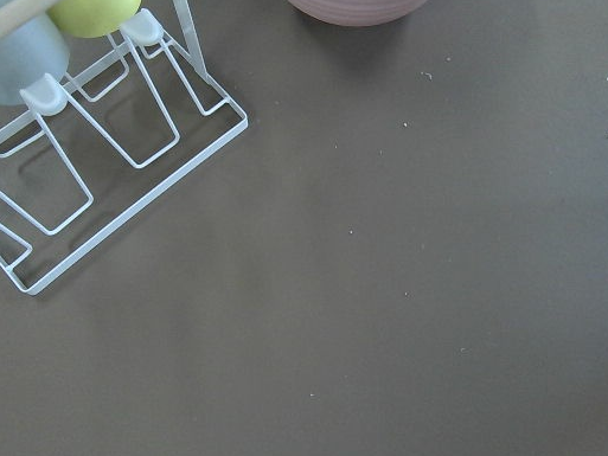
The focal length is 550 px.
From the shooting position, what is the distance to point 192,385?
1.363 ft

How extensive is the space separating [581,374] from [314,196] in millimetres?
251

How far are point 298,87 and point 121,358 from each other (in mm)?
272

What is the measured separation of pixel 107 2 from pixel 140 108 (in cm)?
10.8

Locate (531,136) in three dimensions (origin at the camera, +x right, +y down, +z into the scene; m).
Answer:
(0.199, -0.080, 0.484)

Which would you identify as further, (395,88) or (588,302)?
(395,88)

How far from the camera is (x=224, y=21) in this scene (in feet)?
1.67

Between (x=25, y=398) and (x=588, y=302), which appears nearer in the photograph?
(x=25, y=398)

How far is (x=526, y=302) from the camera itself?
0.44m

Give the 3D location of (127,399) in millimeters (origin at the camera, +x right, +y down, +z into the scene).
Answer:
(-132, 128, 411)

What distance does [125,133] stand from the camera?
475mm

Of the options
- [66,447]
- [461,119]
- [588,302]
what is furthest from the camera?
[461,119]

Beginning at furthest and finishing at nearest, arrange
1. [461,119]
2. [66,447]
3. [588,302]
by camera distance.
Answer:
[461,119], [588,302], [66,447]

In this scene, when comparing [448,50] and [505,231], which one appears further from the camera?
[448,50]

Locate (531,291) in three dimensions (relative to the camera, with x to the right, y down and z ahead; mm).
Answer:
(183, 51, 444)

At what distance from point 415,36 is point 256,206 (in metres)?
0.22

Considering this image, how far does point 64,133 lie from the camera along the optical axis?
0.47 metres

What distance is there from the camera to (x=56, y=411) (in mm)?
407

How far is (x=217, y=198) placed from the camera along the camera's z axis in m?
0.46

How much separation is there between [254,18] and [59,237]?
0.858 ft

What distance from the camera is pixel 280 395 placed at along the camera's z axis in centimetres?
41.5

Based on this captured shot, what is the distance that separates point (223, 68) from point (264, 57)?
0.04m

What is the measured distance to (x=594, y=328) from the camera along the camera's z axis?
1.431 ft
